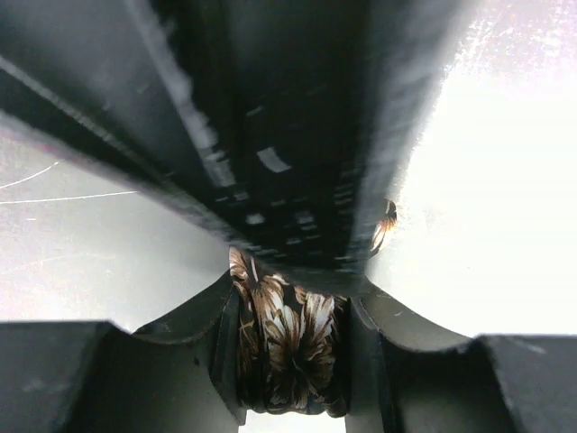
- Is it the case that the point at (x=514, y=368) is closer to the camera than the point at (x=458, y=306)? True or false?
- true
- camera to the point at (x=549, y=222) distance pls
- 14.1cm
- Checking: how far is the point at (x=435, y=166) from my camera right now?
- 14.0cm
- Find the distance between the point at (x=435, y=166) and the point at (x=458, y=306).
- 6.3cm
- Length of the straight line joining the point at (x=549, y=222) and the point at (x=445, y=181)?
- 4.6cm
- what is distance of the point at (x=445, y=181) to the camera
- 14.1cm
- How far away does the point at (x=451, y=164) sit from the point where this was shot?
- 13.9cm
